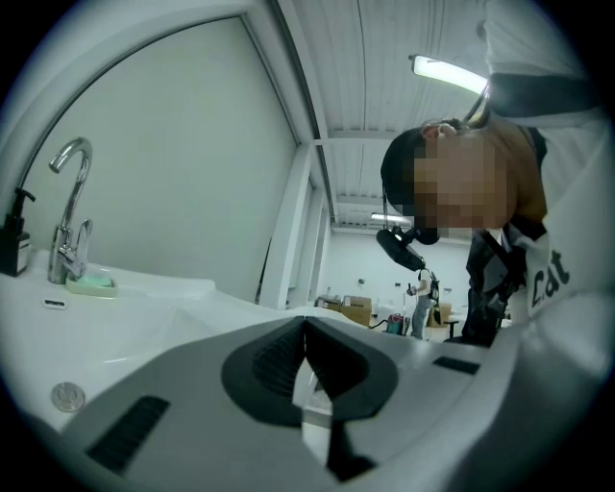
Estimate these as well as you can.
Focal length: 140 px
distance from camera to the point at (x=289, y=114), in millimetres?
1254mm
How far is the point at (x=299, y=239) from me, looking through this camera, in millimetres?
2133mm
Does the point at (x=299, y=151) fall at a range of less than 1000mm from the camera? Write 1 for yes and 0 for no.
0
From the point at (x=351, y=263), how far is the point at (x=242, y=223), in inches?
133.7in
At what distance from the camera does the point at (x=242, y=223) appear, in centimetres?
96.1cm
